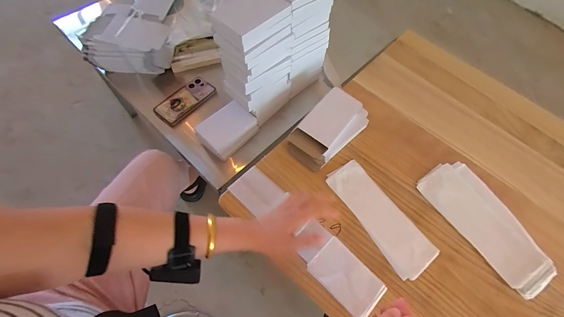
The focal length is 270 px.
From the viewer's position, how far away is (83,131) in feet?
4.595

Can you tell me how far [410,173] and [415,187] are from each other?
0.110 ft

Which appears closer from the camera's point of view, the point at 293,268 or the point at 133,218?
the point at 133,218

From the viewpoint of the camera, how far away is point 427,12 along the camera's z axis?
1633 mm

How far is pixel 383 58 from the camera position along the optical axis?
0.748 metres

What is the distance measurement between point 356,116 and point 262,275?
659 millimetres

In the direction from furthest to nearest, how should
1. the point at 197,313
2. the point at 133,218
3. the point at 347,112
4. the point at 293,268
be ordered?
the point at 197,313 → the point at 347,112 → the point at 293,268 → the point at 133,218

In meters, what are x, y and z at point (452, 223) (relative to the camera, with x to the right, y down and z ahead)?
(0.357, 0.135, 0.556)

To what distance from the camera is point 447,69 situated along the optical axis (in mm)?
716

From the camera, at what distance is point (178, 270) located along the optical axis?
1.333 ft

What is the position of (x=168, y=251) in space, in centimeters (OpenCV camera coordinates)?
(-15.2, 12.6, 36.8)

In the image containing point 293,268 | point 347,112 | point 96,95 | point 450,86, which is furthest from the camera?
point 96,95

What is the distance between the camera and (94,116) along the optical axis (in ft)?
4.620

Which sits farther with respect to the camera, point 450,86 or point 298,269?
point 450,86

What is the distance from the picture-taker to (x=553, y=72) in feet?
5.017

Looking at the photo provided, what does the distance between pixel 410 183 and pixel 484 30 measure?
5.729ft

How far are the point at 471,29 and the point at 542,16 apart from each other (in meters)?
0.439

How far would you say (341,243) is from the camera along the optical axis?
1.747ft

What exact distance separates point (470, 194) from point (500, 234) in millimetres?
91

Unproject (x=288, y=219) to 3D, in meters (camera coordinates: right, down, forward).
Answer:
(0.011, 0.100, 0.441)

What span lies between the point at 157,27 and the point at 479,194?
942 millimetres

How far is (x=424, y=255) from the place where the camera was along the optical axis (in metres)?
0.524

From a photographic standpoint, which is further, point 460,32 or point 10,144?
point 460,32
